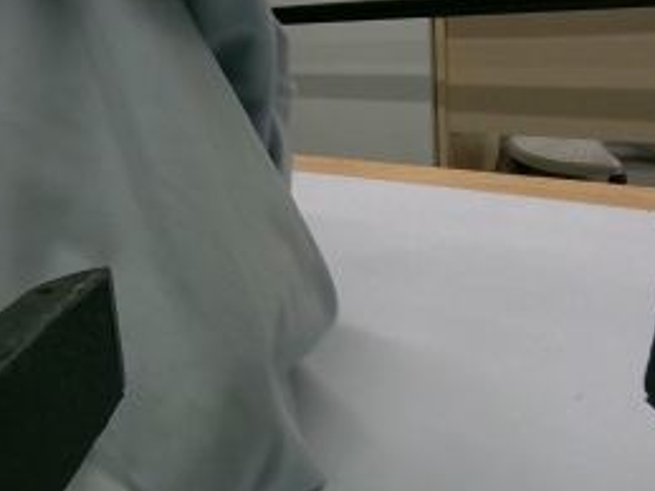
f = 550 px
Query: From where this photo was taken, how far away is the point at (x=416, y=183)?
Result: 21.8 in.
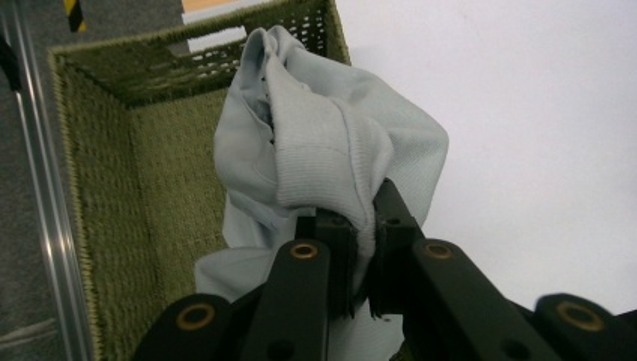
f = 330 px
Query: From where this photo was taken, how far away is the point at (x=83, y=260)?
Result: 10.5 in.
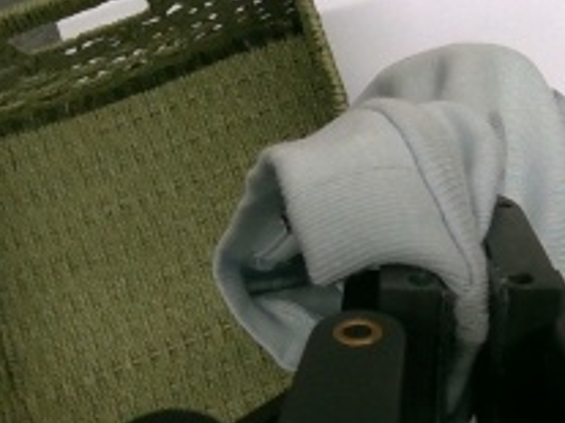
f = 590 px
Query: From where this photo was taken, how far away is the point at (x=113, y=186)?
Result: 16.6 in.
